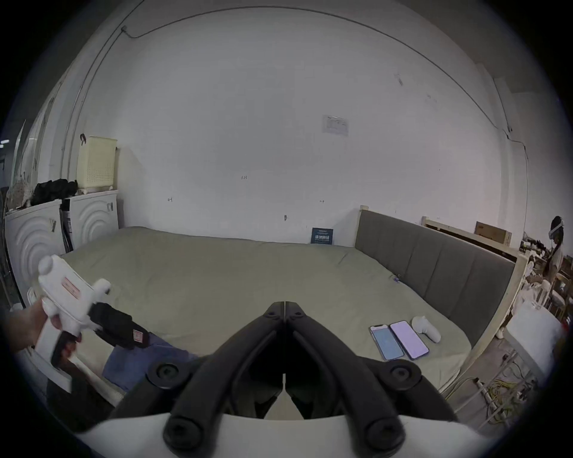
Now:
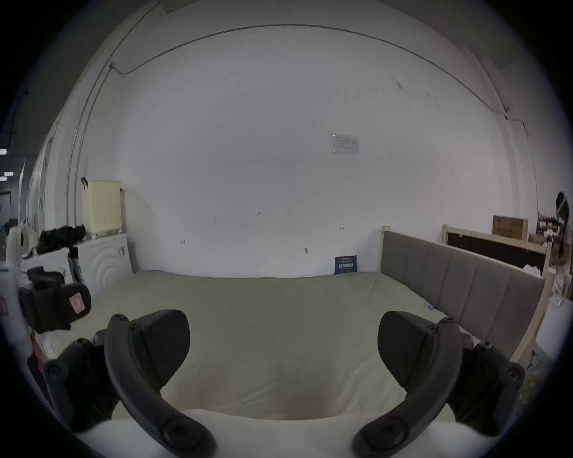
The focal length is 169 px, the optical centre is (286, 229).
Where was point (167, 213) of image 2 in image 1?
[159, 171]
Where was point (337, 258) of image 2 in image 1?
[313, 229]
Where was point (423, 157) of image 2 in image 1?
[411, 150]
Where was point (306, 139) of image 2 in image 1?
[299, 115]
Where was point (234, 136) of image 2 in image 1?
[231, 105]
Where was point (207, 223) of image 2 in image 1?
[195, 183]
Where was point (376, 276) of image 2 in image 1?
[350, 250]
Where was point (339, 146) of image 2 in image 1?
[329, 126]
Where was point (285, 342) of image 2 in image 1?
[253, 288]
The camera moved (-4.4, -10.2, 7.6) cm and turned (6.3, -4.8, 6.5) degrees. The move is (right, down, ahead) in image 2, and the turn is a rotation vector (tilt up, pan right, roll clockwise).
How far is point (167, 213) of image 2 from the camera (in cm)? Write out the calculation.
Match in image 1: (159, 171)
Lens distortion: too large to triangulate
Depth by eye ≈ 117.3 cm
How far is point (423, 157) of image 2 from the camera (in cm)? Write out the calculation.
Match in image 1: (411, 150)
Lens distortion: too large to triangulate
Depth by eye ≈ 115.4 cm
